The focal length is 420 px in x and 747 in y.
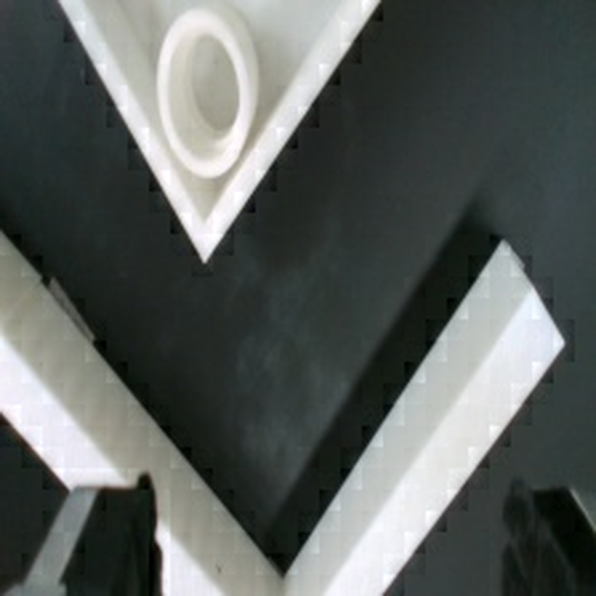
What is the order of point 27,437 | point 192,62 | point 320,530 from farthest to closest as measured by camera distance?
1. point 320,530
2. point 27,437
3. point 192,62

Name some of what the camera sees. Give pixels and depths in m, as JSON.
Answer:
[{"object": "V-shaped white bar", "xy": [453, 373], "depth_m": 0.181}]

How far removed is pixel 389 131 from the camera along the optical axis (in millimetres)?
176

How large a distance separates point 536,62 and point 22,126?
0.213 meters

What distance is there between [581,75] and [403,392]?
0.345ft

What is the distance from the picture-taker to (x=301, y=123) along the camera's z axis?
17.6 cm

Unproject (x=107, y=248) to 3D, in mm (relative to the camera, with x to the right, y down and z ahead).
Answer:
(-88, -11, 190)

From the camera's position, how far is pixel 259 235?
0.616 ft

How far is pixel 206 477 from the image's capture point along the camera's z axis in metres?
0.217

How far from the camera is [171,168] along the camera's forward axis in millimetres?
149

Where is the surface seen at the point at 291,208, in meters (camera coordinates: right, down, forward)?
(-0.005, -0.021, 0.185)

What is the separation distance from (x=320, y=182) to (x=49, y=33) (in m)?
0.116

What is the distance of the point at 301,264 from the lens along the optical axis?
0.624 feet

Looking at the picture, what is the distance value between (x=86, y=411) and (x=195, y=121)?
8.8cm

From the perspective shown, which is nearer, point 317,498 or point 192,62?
point 192,62

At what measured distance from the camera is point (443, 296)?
0.630 feet

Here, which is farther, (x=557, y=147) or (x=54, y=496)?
(x=54, y=496)

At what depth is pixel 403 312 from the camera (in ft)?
0.638
